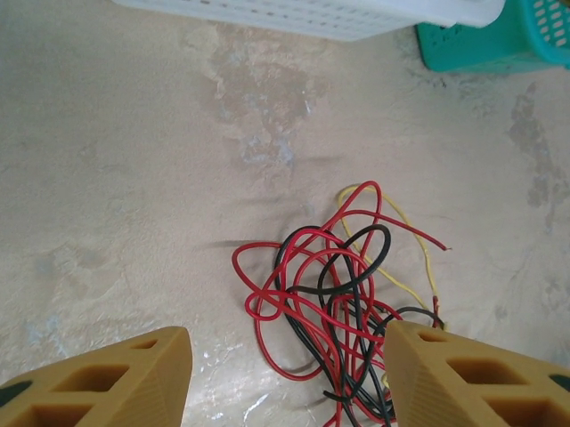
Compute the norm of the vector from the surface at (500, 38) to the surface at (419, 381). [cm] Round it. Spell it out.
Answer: Twenty-nine centimetres.
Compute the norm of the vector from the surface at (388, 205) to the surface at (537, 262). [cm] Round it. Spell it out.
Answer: Twenty-seven centimetres.
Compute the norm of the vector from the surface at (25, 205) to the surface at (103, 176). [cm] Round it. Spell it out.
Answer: Four centimetres.
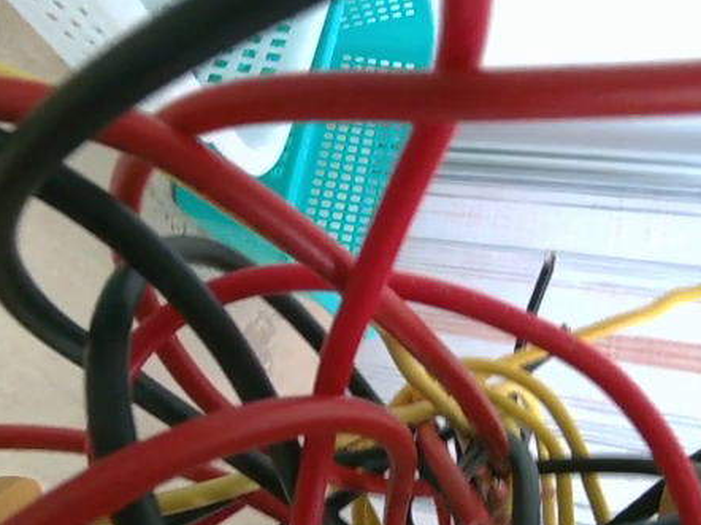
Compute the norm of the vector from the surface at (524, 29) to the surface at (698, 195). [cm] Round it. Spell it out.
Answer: Thirty-two centimetres.
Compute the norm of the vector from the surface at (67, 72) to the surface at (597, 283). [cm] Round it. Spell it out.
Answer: Sixty-eight centimetres.
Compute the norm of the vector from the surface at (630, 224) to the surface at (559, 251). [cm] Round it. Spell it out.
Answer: Ten centimetres.
